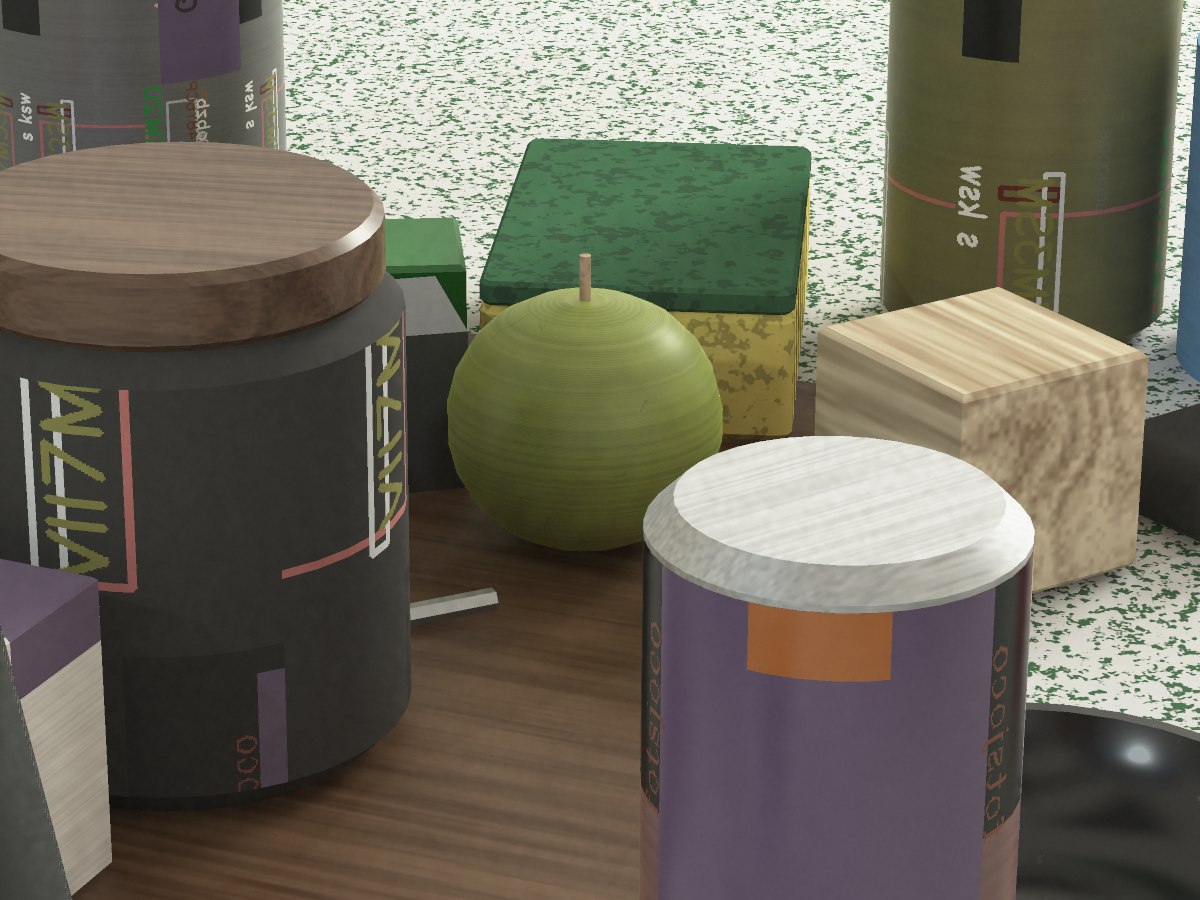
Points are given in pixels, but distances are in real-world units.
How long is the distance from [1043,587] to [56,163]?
9.06 inches

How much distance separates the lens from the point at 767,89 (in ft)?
3.755

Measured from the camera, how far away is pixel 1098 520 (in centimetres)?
79.3

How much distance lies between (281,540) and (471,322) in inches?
10.99

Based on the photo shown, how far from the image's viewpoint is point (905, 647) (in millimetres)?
480

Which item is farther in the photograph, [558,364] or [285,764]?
[558,364]

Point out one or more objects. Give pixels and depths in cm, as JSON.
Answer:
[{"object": "sponge", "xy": [674, 251], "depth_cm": 88.1}]

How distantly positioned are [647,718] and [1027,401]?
281 millimetres

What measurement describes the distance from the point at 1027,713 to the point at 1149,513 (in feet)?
0.488

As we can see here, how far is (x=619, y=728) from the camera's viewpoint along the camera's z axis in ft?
2.395

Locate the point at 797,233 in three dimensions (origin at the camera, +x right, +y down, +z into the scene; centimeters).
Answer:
(4.8, -5.2, 89.4)

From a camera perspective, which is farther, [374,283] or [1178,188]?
[1178,188]

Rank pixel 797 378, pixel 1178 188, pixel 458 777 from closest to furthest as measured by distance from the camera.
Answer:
pixel 458 777
pixel 797 378
pixel 1178 188

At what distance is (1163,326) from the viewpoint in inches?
37.39

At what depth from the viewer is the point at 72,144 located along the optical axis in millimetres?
927

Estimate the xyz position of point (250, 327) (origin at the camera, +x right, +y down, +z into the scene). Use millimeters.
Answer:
(-63, -22, 662)

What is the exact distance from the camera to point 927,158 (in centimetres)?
91.3

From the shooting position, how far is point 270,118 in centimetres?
95.0
